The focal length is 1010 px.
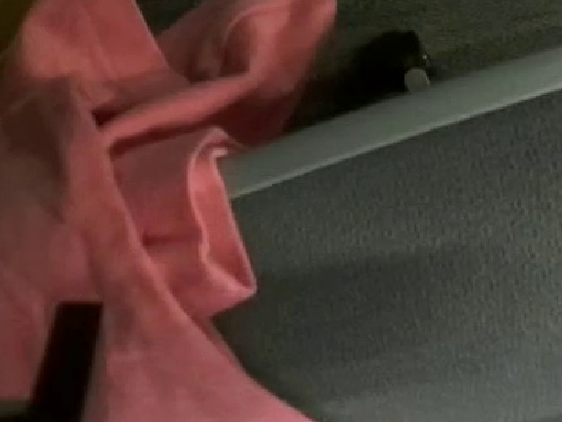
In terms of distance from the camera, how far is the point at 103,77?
0.857 ft

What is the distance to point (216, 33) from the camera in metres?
0.262

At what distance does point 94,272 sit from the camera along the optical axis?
0.658 ft

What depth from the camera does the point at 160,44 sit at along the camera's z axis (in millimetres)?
280

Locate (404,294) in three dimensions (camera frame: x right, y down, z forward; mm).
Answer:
(25, 17, 214)

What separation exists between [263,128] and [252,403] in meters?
0.077

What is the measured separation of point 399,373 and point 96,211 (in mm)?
76

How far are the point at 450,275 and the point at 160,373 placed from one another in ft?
0.204

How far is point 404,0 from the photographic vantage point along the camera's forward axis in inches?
51.62

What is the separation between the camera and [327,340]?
0.725 ft

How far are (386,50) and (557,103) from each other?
43.76 inches

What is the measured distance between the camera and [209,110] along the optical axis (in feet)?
0.793

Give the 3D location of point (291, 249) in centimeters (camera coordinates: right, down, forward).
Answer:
(0.2, 0.8, 21.3)

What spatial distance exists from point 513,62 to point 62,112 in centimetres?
9.5

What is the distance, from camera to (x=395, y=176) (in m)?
0.206

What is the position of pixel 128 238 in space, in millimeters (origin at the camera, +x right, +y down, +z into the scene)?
(-30, 5, 198)

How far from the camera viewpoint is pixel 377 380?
227 mm

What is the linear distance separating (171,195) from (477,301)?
0.067 metres
